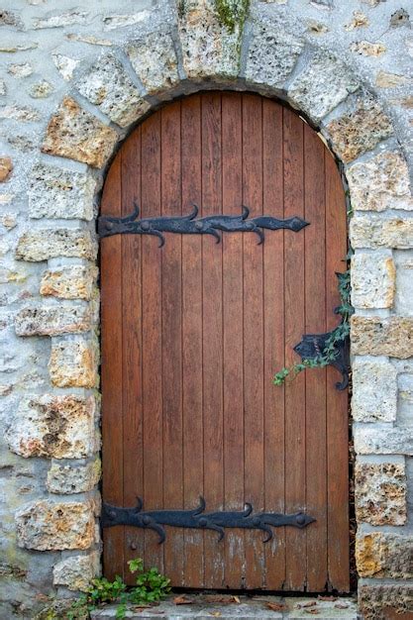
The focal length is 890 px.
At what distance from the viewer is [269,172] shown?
426 cm

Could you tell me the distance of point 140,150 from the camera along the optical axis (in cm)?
433

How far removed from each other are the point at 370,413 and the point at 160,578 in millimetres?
1307

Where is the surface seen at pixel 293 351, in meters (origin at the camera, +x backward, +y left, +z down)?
(-4.24, -0.42, 0.20)

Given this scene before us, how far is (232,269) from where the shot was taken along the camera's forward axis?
168 inches

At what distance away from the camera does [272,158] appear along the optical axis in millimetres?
4258

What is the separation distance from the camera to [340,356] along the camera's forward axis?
13.8 ft

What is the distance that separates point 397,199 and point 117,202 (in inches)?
52.9

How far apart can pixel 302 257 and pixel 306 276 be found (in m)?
0.10

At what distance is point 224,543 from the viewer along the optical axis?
431 cm

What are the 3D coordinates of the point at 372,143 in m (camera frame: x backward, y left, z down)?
(-3.97, -0.74, -0.75)

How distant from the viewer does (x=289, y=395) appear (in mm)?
4246

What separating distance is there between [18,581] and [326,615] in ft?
4.72

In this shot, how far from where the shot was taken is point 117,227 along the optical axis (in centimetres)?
433

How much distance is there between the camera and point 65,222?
415 cm

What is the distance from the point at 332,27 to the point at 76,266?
160cm

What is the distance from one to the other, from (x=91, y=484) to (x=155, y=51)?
204 centimetres

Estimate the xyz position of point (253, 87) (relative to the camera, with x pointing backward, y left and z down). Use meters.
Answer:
(-4.17, -0.22, -1.04)
